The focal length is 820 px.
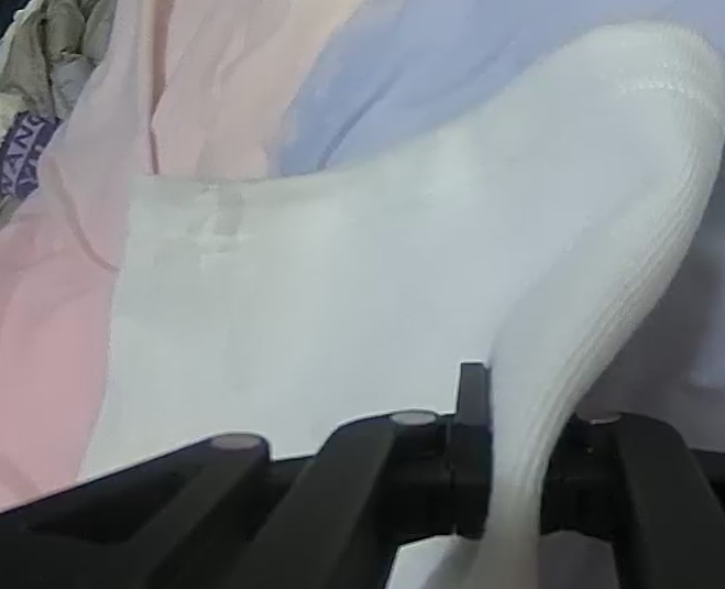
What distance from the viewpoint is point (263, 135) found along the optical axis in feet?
1.051

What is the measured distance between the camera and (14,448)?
37.6 centimetres

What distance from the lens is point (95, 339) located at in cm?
36.2

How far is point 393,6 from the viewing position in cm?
28.5

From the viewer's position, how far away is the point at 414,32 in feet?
0.889

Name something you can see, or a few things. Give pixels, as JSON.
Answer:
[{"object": "white garment", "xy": [590, 230]}]

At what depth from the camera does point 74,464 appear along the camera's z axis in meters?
0.340

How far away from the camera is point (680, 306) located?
167 millimetres
